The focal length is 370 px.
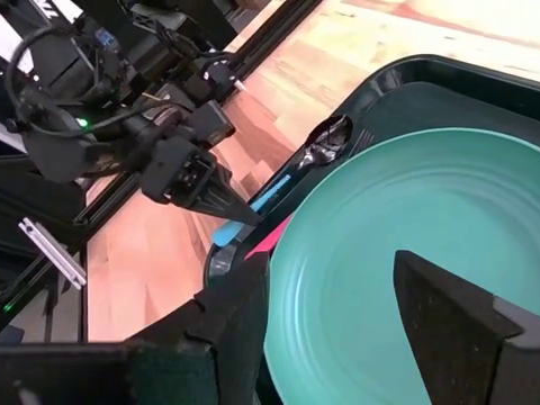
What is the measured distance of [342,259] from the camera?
0.323 m

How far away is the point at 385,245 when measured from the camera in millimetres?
306

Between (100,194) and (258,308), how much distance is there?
74.2 cm

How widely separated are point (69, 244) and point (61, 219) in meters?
0.051

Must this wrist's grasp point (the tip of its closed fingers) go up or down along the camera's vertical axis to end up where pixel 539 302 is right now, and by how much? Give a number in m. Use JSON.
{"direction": "down", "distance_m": 0.044}

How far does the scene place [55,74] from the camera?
34.2 cm

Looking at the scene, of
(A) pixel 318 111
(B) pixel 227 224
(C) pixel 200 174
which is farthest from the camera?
(A) pixel 318 111

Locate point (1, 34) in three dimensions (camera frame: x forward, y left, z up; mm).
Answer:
(2687, 1853, 1168)

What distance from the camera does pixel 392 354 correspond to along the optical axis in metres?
0.259

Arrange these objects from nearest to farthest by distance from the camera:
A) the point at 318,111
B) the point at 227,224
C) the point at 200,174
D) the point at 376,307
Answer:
the point at 376,307 < the point at 200,174 < the point at 227,224 < the point at 318,111

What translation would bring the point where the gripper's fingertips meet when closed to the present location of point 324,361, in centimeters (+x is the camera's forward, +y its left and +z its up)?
(17.7, -2.3, -10.7)

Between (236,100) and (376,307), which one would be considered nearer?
(376,307)

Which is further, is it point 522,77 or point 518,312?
point 522,77

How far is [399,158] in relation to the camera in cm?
31.5

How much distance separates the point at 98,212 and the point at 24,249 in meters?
2.328

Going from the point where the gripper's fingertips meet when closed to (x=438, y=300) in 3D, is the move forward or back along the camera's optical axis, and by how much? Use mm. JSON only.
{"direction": "back", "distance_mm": 33}

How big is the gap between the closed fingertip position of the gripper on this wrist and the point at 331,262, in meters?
0.224

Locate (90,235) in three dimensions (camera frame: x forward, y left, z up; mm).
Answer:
(725, 339, -63)

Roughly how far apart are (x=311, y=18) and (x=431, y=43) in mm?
282

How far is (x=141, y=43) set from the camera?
0.546 m

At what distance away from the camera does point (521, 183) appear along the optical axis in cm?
25.2

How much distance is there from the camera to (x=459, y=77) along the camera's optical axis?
343mm

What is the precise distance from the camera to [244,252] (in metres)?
0.423

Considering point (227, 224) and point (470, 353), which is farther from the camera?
point (227, 224)

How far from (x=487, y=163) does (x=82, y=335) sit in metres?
0.577

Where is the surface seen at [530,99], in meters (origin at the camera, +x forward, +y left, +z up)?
(0.285, -0.218, 0.086)

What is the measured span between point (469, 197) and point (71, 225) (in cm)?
68.0
